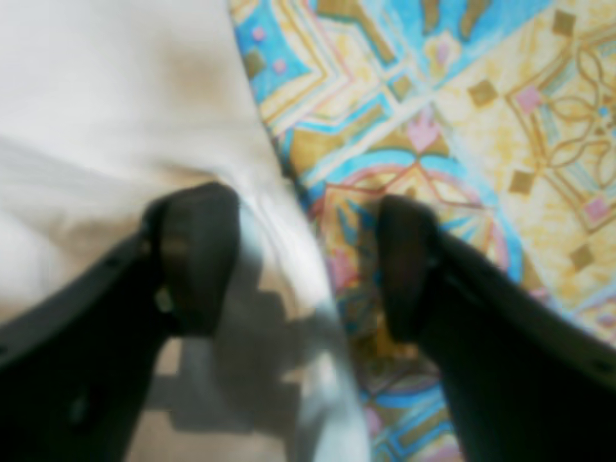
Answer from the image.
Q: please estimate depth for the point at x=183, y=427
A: 11.3 cm.
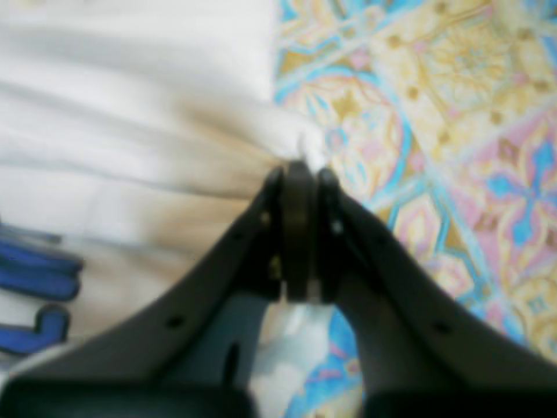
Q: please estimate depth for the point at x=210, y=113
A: 15.7 cm.
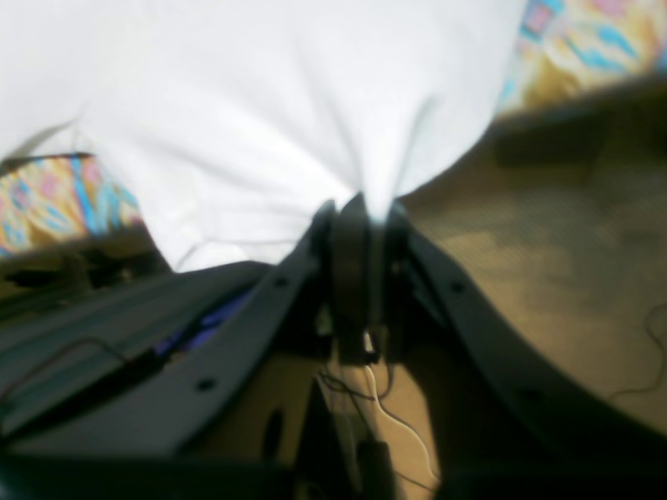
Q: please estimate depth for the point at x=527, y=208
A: 76.6 cm.
